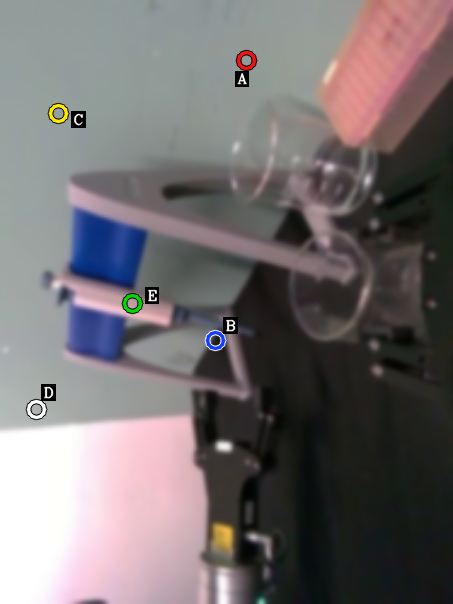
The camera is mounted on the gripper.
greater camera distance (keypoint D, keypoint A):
keypoint D
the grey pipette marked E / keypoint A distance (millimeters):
259
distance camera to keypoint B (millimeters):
738
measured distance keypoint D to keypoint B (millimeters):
483
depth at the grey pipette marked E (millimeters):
393
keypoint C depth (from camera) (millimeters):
347
